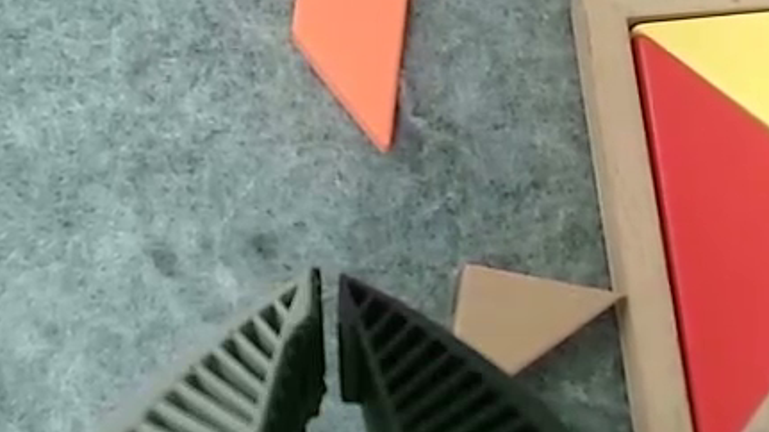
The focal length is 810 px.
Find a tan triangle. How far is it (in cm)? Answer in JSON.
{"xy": [521, 311], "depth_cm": 16.8}
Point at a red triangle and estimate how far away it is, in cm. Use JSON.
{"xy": [741, 250], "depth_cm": 17.4}
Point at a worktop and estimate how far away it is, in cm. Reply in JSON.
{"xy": [56, 124], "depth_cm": 17.8}
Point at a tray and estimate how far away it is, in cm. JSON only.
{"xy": [607, 215], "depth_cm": 17.8}
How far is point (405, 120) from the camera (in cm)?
18.2
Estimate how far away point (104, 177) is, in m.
0.174
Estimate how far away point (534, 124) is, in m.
0.184
